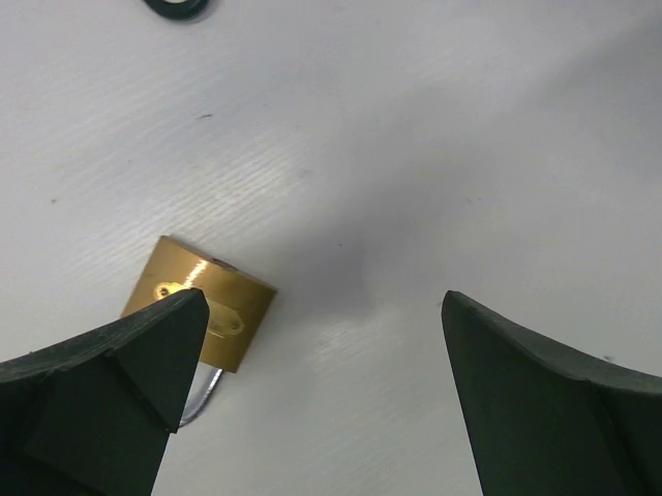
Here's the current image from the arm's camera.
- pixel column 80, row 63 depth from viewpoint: 20.7 cm
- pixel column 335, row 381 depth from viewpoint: 23.6 cm
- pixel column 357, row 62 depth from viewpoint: 22.4 cm
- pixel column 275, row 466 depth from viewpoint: 23.6 cm
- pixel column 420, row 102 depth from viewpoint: 23.0 cm
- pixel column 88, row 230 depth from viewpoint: 21.4 cm
